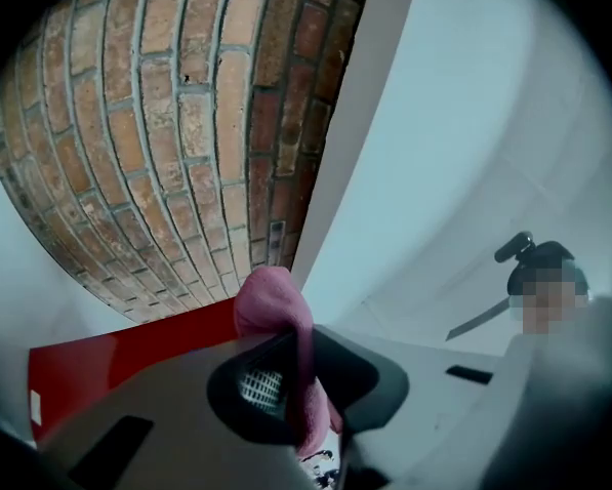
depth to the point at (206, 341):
0.140 m
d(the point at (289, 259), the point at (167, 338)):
0.503 m
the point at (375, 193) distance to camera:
0.311 m
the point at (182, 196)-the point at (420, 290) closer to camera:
The point at (182, 196)
